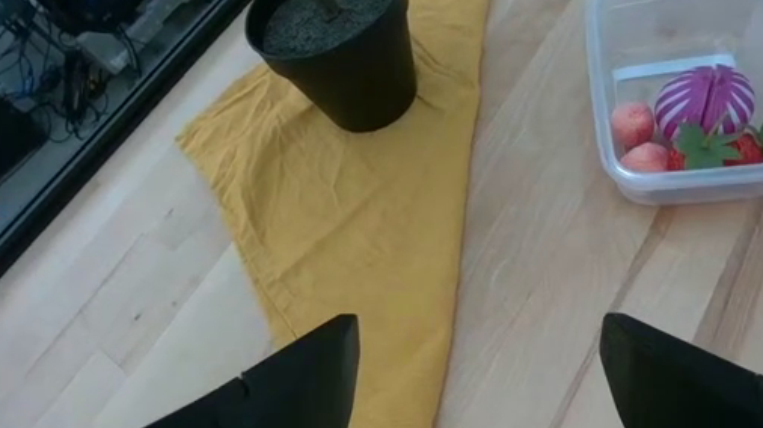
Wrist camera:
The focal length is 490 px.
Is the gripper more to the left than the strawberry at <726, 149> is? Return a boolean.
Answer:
true
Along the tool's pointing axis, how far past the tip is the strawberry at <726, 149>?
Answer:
I'd say 18.2 centimeters.
